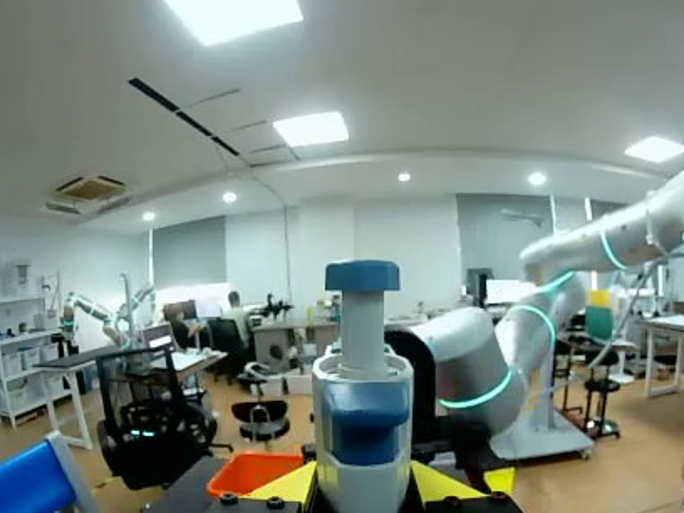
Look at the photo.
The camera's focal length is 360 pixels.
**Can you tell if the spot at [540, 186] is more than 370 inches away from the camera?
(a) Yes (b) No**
(b) No

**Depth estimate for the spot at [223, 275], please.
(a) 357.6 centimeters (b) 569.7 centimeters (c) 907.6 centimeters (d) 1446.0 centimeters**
(b) 569.7 centimeters

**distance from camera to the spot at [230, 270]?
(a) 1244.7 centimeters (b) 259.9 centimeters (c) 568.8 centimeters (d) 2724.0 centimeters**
(c) 568.8 centimeters

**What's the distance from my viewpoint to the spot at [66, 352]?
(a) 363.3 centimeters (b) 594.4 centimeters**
(a) 363.3 centimeters

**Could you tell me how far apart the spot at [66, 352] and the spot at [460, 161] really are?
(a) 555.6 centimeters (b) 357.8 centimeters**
(a) 555.6 centimeters

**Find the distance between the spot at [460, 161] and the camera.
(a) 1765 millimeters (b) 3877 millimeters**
(b) 3877 millimeters

